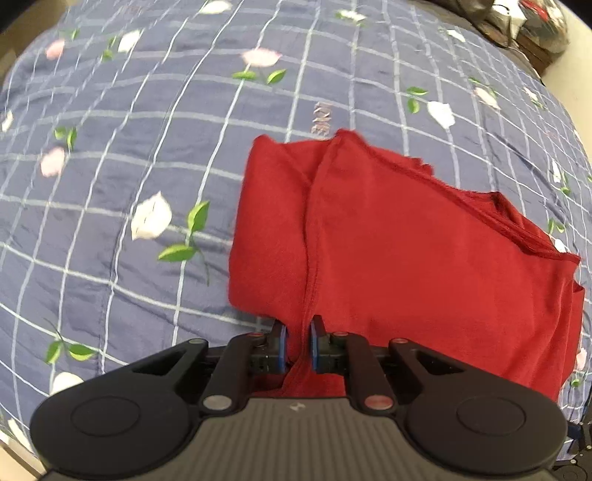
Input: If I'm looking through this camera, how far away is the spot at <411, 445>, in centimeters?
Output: approx. 4.4cm
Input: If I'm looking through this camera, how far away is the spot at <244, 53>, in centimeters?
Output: approx. 29.1cm
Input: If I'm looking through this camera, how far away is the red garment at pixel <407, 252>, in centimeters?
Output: approx. 21.7cm
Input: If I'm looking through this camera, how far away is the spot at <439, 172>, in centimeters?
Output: approx. 27.9cm
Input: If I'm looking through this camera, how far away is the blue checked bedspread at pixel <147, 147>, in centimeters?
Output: approx. 24.4cm
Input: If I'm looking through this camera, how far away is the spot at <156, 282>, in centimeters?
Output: approx. 21.1cm
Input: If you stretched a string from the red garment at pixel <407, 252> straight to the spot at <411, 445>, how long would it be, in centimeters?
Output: approx. 19.0cm
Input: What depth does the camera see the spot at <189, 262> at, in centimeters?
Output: approx. 21.8cm
